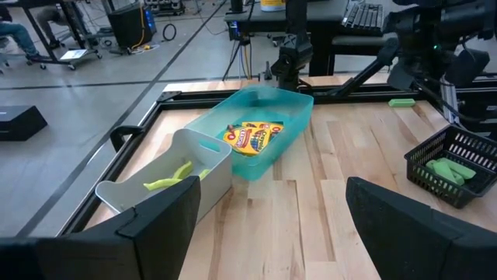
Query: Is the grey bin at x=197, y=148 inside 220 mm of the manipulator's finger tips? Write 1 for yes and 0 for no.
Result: 0
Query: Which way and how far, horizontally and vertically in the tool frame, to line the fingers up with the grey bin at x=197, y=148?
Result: left 117 mm, down 126 mm
